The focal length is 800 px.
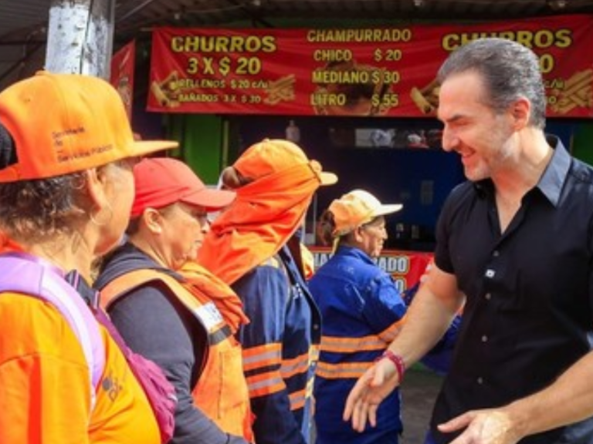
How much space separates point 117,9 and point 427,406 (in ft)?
16.4

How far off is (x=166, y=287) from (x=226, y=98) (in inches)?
256

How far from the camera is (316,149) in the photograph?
10.6 meters

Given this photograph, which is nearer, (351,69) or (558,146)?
(558,146)

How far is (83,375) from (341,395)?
2908 millimetres

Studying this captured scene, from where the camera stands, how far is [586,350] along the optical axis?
2.26m

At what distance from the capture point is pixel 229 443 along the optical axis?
2.21 meters

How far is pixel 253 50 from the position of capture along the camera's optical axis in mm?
8469

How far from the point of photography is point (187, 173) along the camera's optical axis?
268 cm

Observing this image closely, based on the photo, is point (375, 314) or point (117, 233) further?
point (375, 314)

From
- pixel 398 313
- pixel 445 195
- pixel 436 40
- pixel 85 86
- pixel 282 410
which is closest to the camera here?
pixel 85 86

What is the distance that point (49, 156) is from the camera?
5.09ft

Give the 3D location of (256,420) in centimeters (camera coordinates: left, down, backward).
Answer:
(15, 74, -297)

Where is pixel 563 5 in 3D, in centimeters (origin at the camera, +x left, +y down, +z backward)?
(-251, -204, -756)

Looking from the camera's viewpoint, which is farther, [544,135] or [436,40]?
[436,40]

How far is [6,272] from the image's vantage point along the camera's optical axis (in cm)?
142

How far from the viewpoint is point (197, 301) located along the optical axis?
7.61 feet

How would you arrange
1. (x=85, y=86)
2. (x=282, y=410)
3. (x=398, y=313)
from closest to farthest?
(x=85, y=86) < (x=282, y=410) < (x=398, y=313)

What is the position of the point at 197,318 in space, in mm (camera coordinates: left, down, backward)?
(282, 275, -2259)

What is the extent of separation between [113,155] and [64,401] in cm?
55

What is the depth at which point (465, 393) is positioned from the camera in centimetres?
252

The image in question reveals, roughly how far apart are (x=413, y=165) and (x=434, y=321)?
8166 millimetres

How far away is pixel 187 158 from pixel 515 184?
781 cm
